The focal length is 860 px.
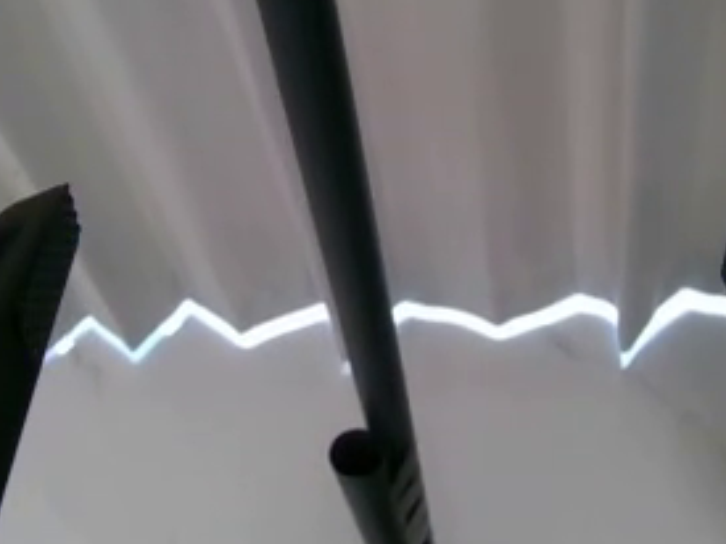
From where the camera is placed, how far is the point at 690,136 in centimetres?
102.5

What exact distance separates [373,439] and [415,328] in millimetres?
948

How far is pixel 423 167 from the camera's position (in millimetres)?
1124

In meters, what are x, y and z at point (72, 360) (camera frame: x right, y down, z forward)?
(-0.472, 0.143, 1.378)

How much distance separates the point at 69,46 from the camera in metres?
1.003

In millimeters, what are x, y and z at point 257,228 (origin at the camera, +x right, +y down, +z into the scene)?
(-152, -62, 1219)

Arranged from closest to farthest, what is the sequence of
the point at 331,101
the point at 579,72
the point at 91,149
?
1. the point at 331,101
2. the point at 579,72
3. the point at 91,149

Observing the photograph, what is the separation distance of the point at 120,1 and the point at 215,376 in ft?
1.978

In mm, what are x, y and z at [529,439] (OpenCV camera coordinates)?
(226, 229, 1195)

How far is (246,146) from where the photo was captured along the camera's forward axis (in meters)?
1.100

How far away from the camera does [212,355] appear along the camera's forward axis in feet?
4.409

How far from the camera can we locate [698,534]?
1075 mm

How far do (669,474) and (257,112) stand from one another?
70.2cm

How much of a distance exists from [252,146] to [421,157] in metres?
0.218

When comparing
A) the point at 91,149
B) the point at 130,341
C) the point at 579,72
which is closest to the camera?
the point at 579,72

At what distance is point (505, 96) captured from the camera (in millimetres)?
1001

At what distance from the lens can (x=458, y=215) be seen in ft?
3.938

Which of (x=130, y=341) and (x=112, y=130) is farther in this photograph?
(x=130, y=341)

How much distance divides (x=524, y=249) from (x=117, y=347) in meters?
0.661

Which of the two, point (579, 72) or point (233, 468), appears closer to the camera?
point (579, 72)

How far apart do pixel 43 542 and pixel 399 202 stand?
0.680 m

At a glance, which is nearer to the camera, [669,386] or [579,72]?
[579,72]

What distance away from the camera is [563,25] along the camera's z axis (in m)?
0.913
